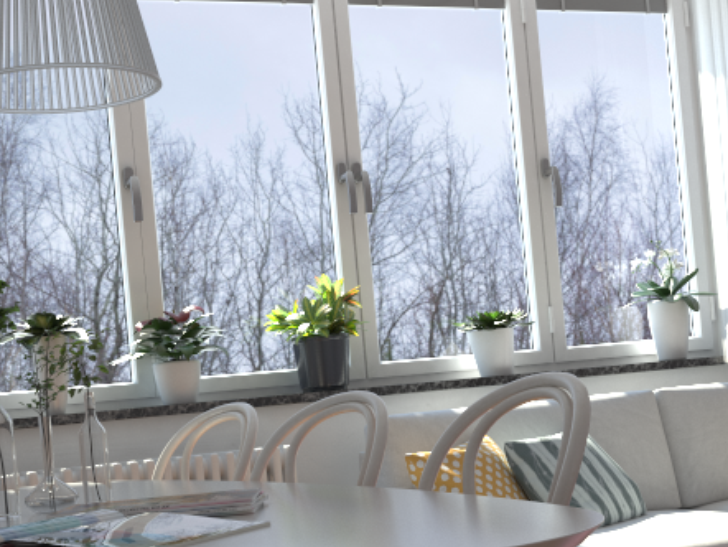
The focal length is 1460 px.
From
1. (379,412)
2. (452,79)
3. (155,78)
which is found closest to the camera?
(155,78)

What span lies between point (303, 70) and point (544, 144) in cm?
96

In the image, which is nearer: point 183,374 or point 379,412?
point 379,412

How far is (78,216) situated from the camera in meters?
4.70

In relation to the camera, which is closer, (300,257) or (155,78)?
(155,78)

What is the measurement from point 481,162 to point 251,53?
0.94 m

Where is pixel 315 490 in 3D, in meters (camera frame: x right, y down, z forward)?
(-0.07, 0.33, 2.23)

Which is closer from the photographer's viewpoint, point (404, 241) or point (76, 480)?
point (76, 480)

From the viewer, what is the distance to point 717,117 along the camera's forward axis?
5408 mm

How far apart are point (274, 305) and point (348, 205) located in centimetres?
44

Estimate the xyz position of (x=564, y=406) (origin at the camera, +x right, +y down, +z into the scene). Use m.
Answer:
(0.26, 0.17, 1.92)

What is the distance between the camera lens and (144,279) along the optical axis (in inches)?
186

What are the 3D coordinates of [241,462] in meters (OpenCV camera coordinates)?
(-0.25, 0.38, 2.95)

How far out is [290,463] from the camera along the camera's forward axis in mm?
2652

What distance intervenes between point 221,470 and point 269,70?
4.79ft

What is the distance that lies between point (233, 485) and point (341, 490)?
0.45m

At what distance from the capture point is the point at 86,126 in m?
4.75

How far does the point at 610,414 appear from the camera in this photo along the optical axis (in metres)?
4.74

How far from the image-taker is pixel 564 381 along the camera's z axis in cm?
195

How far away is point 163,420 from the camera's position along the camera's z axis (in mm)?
4482

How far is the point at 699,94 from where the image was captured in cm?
574

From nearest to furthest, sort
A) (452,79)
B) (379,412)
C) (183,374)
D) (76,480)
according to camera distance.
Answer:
(379,412), (76,480), (183,374), (452,79)

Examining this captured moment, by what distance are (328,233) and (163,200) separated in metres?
0.59
